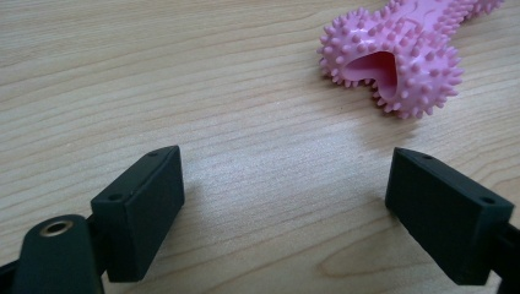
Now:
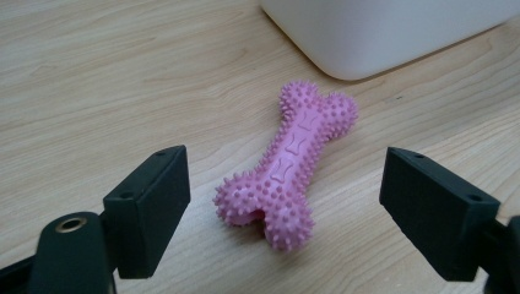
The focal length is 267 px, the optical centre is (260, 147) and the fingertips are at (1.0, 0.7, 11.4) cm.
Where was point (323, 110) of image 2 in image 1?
out of view
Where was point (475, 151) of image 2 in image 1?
out of view
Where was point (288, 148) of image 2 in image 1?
out of view
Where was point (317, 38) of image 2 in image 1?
out of view
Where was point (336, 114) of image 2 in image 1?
out of view
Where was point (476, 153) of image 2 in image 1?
out of view
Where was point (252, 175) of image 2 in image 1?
[376, 15]
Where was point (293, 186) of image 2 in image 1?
[436, 31]
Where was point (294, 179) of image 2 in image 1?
[437, 24]
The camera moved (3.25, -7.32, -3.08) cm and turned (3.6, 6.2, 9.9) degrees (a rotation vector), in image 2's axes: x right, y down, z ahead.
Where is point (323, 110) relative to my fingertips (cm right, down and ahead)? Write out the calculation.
In image 1: out of view, so can't triangulate
Depth by eye ≈ 17.8 cm
Right of the camera = (x - centre x) · depth / focal length = (323 - 260) · 17.8 / 267 = 4.2 cm
Down from the camera = (y - centre y) · depth / focal length = (110 - 147) · 17.8 / 267 = -2.5 cm
Offset = (right, down, depth) - fingertips = (4.2, -2.5, 17.8) - (1.0, 0.7, 11.4) = (3.2, -3.2, 6.4) cm
If I closed now, would that point be between the fingertips? no
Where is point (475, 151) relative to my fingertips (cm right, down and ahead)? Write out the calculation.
In image 1: out of view, so can't triangulate
Depth by eye ≈ 19.4 cm
Right of the camera ≈ 15.8 cm
Down from the camera ≈ 0.3 cm
Offset = (right, down, depth) - fingertips = (15.8, 0.3, 19.4) - (1.0, 0.7, 11.4) = (14.8, -0.4, 8.0) cm
If I closed now, would that point be between the fingertips? no
